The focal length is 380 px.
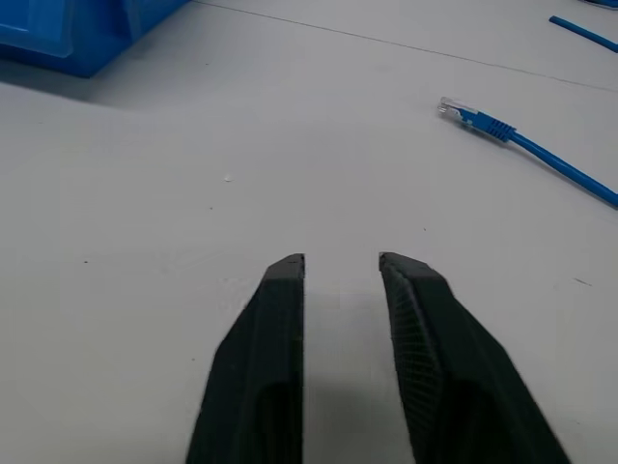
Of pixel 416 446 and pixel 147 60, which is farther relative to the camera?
pixel 147 60

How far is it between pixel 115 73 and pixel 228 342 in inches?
6.97

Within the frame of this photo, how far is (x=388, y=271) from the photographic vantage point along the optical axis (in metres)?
0.084

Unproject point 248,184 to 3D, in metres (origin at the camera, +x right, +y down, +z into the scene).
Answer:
(-0.022, -0.018, 0.148)

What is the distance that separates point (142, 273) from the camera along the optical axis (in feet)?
0.382

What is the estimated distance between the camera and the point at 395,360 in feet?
0.257

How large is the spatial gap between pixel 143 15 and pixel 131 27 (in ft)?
0.081

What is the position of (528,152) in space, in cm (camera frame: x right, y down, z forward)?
(11.4, -4.1, 19.3)

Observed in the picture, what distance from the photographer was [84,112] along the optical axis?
16.6cm

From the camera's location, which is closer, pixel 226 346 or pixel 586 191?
pixel 226 346

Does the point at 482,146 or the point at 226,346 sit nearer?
the point at 226,346

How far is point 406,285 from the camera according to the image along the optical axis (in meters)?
0.076

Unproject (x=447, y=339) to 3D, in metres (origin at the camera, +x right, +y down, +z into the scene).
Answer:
(0.024, 0.018, 0.063)

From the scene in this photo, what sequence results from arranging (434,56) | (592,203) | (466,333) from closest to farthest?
(466,333)
(592,203)
(434,56)

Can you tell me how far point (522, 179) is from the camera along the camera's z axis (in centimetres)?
17.8

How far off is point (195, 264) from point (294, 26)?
20.3 centimetres

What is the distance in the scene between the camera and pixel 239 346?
64 mm

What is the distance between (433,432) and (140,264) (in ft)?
0.309

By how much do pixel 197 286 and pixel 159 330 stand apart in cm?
1.7

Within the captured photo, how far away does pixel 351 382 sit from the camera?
0.226 ft

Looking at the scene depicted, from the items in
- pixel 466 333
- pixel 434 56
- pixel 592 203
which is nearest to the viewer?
pixel 466 333

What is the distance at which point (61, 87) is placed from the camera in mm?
175

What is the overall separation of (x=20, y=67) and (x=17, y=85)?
16mm
